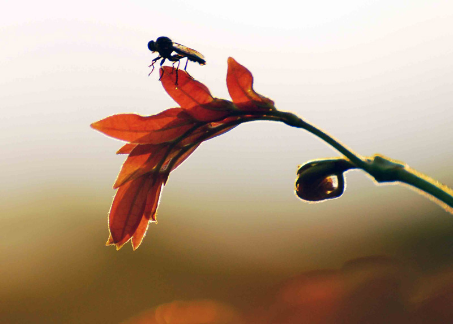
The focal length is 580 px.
the red leaf at (145, 126) actual length ... 0.011m
distance between the fly at (171, 48) and the red leaf at (145, 126) ... 0.022m
